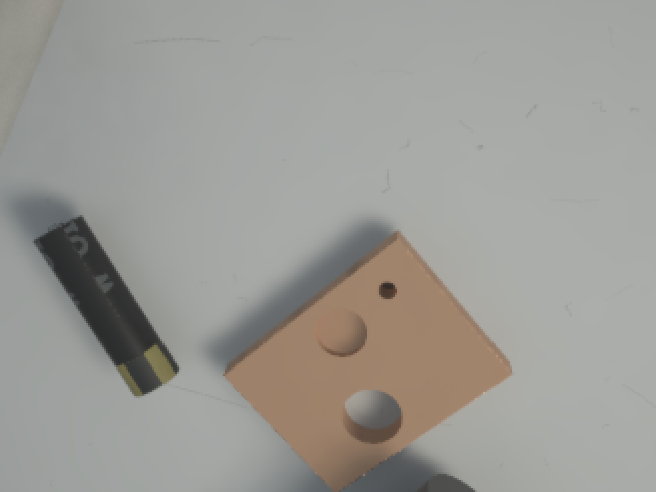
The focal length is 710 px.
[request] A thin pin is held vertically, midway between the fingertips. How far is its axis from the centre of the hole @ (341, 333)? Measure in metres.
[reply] 0.01 metres.
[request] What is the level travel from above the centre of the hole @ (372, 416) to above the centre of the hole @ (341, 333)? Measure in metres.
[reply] 0.03 metres.
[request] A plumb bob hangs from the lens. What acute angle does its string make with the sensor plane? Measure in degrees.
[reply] 72°.
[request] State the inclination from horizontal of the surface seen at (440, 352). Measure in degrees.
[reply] 0°.
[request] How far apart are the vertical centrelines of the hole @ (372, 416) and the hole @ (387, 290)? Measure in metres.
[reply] 0.05 metres.
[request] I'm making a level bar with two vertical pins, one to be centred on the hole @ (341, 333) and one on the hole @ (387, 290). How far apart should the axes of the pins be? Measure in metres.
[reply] 0.02 metres.
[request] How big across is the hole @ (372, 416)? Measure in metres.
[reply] 0.02 metres.
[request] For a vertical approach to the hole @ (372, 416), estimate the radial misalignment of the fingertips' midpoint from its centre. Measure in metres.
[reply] 0.04 metres.
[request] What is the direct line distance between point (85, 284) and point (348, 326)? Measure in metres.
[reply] 0.09 metres.
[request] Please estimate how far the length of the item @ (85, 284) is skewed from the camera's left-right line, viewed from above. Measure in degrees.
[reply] 62°.
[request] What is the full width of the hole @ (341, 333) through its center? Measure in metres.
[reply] 0.02 metres.
